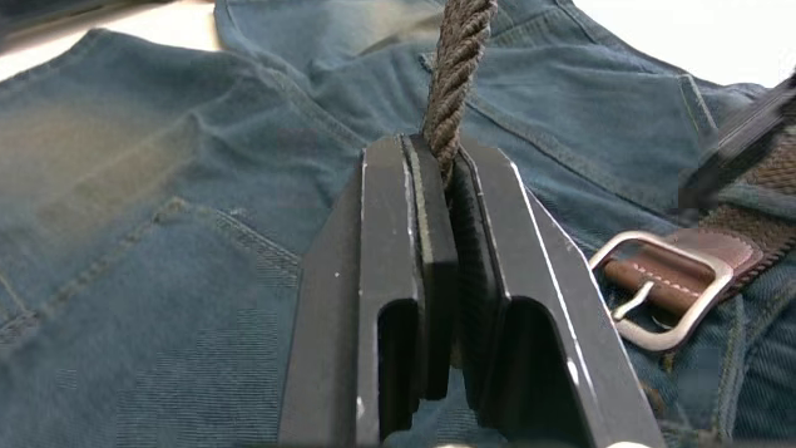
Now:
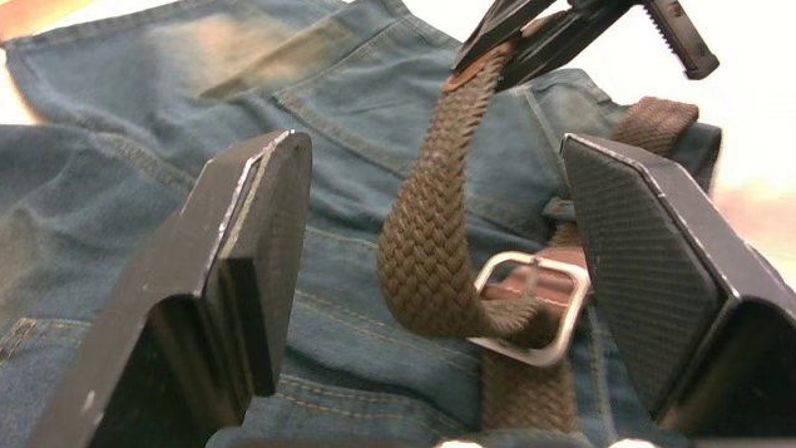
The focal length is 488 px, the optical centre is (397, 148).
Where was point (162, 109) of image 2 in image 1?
[320, 59]
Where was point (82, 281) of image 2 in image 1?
[224, 179]
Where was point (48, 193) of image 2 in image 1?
[214, 107]
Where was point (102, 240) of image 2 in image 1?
[247, 151]
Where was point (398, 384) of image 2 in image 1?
hidden
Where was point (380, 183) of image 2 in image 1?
[510, 153]
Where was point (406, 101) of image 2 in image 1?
[555, 86]
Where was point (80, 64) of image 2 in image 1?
[266, 20]
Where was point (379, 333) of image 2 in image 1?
hidden
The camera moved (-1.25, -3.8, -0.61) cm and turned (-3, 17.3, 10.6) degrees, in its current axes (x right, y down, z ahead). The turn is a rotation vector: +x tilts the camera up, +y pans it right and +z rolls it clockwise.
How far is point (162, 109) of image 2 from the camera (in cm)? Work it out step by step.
Match in image 1: (320, 59)
Lens distortion: small
With the camera's turn undone = (320, 59) rotated by (3, -17.3, -10.6) degrees = (135, 54)
Parallax in y = 54 - 109 = -55 px
Pixels from centre = 54 - 148 = -94 px
Depth = (focal length * move down - pixels from centre * move ahead) / parallax = (488 * (-3.8) - (-94) * (-0.61)) / (-55) = (-1854.4 - 57.34) / (-55) = -1911.74 / (-55) = 34.8 cm
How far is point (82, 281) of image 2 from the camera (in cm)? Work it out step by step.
Match in image 1: (224, 179)
Lens distortion: small
With the camera's turn undone = (224, 179) rotated by (3, -17.3, -10.6) degrees = (42, 208)
Parallax in y = 208 - 281 = -73 px
Pixels from centre = 208 - 148 = 60 px
Depth = (focal length * move down - pixels from centre * move ahead) / parallax = (488 * (-3.8) - 60 * (-0.61)) / (-73) = (-1854.4 - (-36.6)) / (-73) = -1817.8 / (-73) = 24.9 cm
